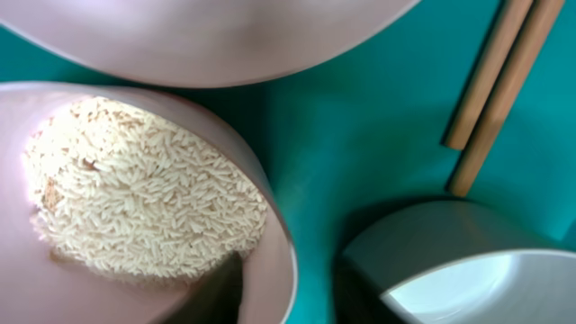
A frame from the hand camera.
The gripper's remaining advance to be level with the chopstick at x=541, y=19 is 4 centimetres.
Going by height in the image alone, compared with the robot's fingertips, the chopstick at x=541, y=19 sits higher.
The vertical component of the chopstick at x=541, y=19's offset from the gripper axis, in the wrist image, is 7 centimetres up.
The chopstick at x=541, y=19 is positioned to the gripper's right.
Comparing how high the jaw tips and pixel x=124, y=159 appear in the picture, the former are lower.
